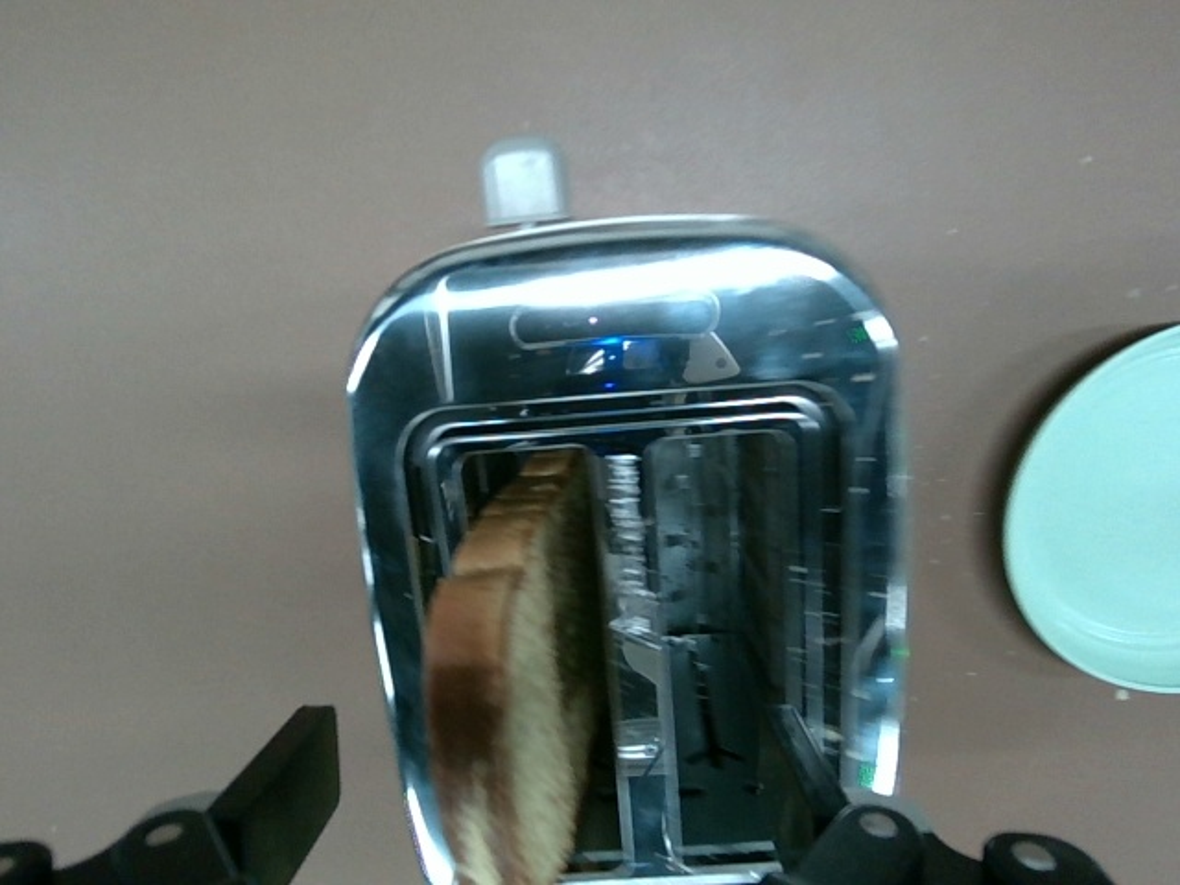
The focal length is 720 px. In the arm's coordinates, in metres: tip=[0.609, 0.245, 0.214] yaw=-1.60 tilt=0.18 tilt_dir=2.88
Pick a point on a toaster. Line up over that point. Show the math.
Toaster: pixel (707, 354)
Spot straight below the gripper: (565, 632)
Offset right in the image ≈ 0.039 m
Offset up in the image ≈ 0.079 m
Image right, in the arm's axes = (cos(yaw), sin(yaw)) = (cos(-1.60), sin(-1.60)) = (-0.029, -1.000)
Image up, in the arm's axes = (-sin(yaw), cos(yaw)) = (1.000, -0.029)
Move = offset right × image right + offset up × image up = 0.039 × (-0.029, -1.000) + 0.079 × (1.000, -0.029) = (0.078, -0.041) m
Goal = tip + move = (0.609, 0.245) + (0.078, -0.041) = (0.687, 0.204) m
Length of the move = √(0.078² + (-0.041)²) = 0.088 m
Lined up before the move (within 0.02 m)? 0.088 ≥ 0.02, so no
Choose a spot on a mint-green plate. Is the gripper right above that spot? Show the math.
Mint-green plate: pixel (1092, 520)
Spot straight below the gripper: (565, 632)
Offset right in the image ≈ 0.262 m
Offset up in the image ≈ -0.034 m (measured in the arm's xy plane; from this camera angle, the point appears above the landing spot)
Image right, in the arm's axes = (cos(yaw), sin(yaw)) = (cos(-1.60), sin(-1.60)) = (-0.029, -1.000)
Image up, in the arm's axes = (-sin(yaw), cos(yaw)) = (1.000, -0.029)
Move = offset right × image right + offset up × image up = 0.262 × (-0.029, -1.000) + (-0.034) × (1.000, -0.029) = (-0.042, -0.261) m
Goal = tip + move = (0.609, 0.245) + (-0.042, -0.261) = (0.567, -0.016) m
Length of the move = √((-0.042)² + (-0.261)²) = 0.264 m
Lined up (within 0.02 m)? 0.264 ≥ 0.02, so no
